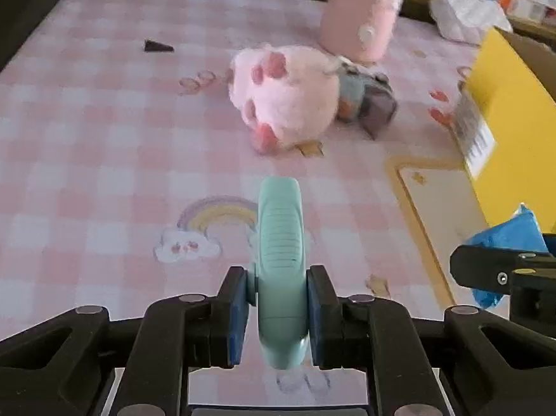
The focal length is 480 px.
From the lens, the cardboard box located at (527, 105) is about 33.3 centimeters away.
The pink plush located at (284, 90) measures 9.1 centimeters across.
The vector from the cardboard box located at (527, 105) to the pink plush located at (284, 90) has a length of 19.0 centimeters.
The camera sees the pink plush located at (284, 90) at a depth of 35.2 centimeters.
